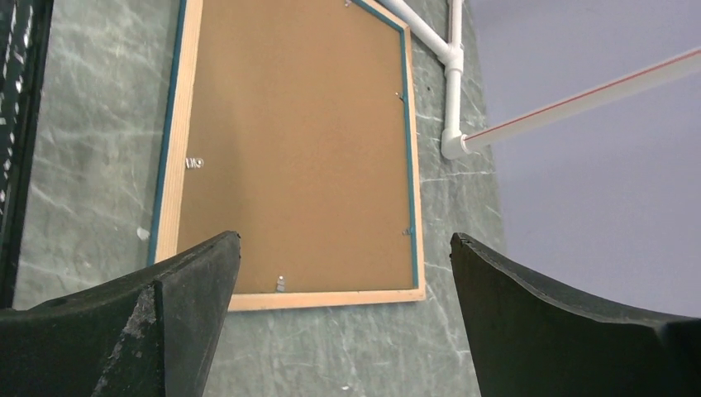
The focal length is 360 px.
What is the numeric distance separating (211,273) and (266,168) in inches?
10.49

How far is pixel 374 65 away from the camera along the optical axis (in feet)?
1.755

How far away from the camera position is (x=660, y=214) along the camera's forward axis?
54.1 cm

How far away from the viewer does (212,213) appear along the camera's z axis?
0.330 m

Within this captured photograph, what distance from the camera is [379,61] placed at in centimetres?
54.6

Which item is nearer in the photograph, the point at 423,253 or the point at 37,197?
the point at 37,197

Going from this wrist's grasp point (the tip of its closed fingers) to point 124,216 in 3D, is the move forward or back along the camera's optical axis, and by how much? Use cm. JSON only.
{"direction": "forward", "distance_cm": 13.7}

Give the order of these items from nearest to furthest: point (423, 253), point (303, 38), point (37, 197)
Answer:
point (37, 197)
point (303, 38)
point (423, 253)

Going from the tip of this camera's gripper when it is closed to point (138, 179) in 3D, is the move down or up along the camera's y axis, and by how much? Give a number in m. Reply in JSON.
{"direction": "up", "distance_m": 0.034}

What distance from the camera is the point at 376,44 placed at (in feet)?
1.804

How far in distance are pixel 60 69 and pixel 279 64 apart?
0.675ft

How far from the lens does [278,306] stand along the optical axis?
35.1cm

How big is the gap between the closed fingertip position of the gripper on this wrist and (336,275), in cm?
27.2

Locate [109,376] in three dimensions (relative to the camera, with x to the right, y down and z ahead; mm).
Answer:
(-51, 37, 73)

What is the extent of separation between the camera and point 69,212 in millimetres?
263

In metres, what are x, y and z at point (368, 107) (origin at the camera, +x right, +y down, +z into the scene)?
(0.016, -0.125, 0.503)

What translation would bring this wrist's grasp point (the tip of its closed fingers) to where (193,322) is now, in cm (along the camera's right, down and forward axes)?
(-4.4, 1.9, -4.1)

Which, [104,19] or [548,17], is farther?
[548,17]

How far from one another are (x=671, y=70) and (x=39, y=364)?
1.770 ft

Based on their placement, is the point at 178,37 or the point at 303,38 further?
the point at 303,38

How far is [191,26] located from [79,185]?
181mm

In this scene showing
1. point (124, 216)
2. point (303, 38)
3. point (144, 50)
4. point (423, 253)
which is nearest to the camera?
point (124, 216)

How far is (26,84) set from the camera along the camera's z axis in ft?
0.855

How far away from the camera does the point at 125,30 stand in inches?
12.31

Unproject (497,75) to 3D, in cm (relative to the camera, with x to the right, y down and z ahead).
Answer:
(29.9, -25.8, 76.1)

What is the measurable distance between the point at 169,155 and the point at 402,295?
0.322 meters

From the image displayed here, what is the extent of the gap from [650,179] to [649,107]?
11.7 cm
